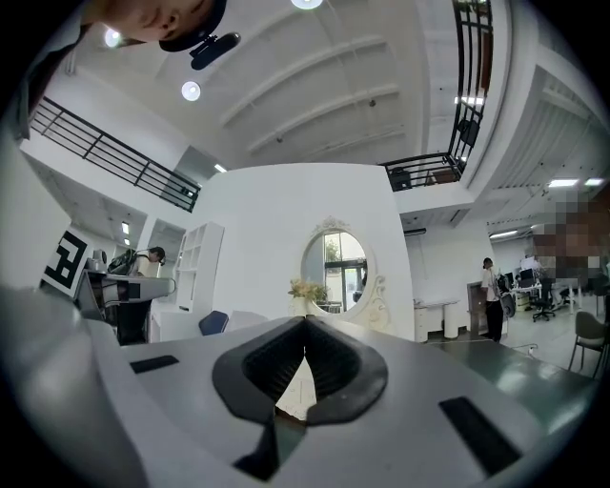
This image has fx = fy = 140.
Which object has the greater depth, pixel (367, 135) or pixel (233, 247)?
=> Pixel (367, 135).
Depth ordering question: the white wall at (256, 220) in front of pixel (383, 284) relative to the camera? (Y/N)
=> N.
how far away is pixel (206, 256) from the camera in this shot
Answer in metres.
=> ~1.52 m.
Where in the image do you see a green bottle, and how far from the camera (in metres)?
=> I can't answer that: there isn't a green bottle in the photo.
